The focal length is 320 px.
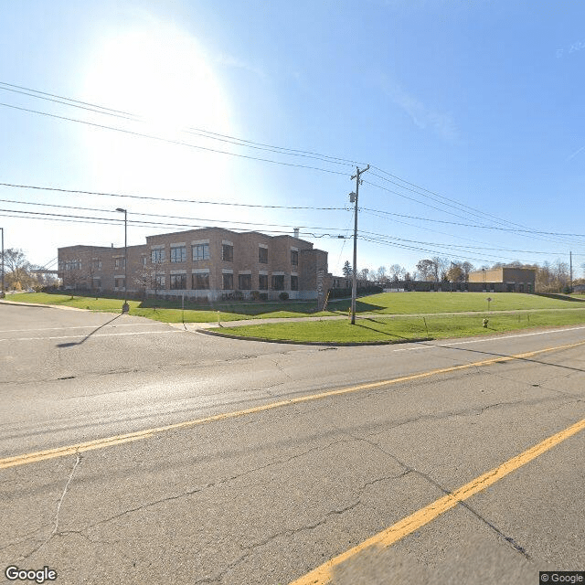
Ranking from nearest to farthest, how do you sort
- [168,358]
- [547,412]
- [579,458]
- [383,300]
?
[579,458]
[547,412]
[168,358]
[383,300]

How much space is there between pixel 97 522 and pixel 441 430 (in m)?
4.65

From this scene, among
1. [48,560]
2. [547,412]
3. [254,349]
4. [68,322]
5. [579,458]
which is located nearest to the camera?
[48,560]

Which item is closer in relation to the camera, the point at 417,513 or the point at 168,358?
the point at 417,513

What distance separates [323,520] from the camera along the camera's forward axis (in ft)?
9.64

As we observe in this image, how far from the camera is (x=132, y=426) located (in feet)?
16.6

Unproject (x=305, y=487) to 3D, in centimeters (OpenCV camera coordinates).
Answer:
(14, 213, 345)

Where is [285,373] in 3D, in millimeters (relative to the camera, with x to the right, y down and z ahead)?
(-191, 2253, 8797)

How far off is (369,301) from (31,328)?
117ft

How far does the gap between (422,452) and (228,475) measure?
8.43 ft

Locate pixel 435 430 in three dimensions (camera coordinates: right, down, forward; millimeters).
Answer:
(2252, 2180, 4973)

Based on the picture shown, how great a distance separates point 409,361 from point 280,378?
5043 millimetres

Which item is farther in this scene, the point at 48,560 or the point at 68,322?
the point at 68,322

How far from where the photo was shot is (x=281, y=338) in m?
15.2

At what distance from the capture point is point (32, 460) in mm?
3941

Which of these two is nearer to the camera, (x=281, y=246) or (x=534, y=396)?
(x=534, y=396)

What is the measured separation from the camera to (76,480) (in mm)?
3525

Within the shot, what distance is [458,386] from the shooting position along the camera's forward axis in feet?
25.2

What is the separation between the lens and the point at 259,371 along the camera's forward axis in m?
9.01

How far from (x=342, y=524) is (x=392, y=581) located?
0.64 m

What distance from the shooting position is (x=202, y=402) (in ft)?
20.6

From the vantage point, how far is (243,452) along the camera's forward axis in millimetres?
4238

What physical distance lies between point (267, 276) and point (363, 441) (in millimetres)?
41959
